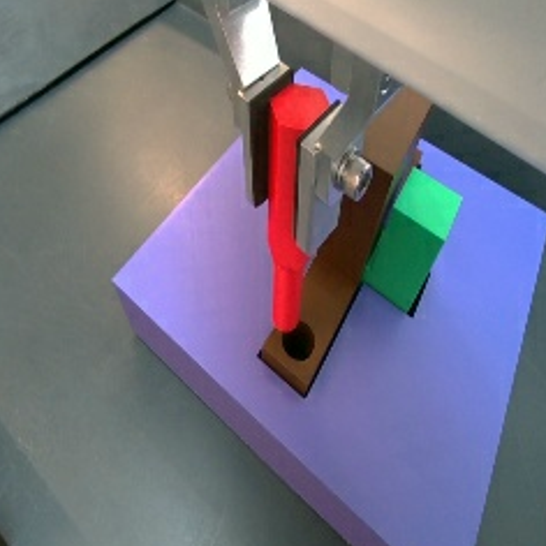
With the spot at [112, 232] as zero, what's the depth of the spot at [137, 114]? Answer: In this image, the spot at [137, 114] is behind the spot at [112, 232] by roughly 6.9 cm.
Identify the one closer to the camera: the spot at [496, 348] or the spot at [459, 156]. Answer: Of the spot at [496, 348] and the spot at [459, 156], the shallower in depth is the spot at [496, 348].
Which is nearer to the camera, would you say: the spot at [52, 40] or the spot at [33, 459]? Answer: Of the spot at [52, 40] and the spot at [33, 459], the lower depth value goes to the spot at [33, 459].
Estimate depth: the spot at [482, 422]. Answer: The scene depth at the spot at [482, 422] is 20.2 cm.
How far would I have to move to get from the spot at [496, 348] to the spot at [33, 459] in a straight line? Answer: The estimated distance from the spot at [33, 459] to the spot at [496, 348] is 29.8 cm.
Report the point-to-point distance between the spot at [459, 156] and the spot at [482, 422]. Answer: Straight-line distance, the spot at [459, 156] to the spot at [482, 422]: 23.5 cm.
